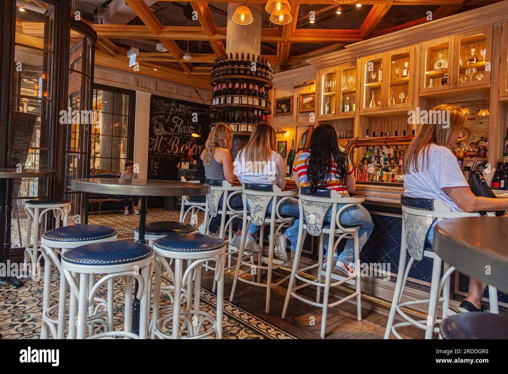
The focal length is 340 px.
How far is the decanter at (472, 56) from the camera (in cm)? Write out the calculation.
Edge pixels: (472, 47), (472, 64)
Actual size: about 20.8 cm
Size in the image = 64 - 47 = 17 px
Distance = focal length * actual size / size in the image = 340 * 20.8 / 17 = 416.0 cm
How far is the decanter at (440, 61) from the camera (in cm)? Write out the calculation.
Edge pixels: (440, 52), (440, 69)
Actual size: about 24.4 cm
Size in the image = 69 - 52 = 17 px
Distance = focal length * actual size / size in the image = 340 * 24.4 / 17 = 488.0 cm
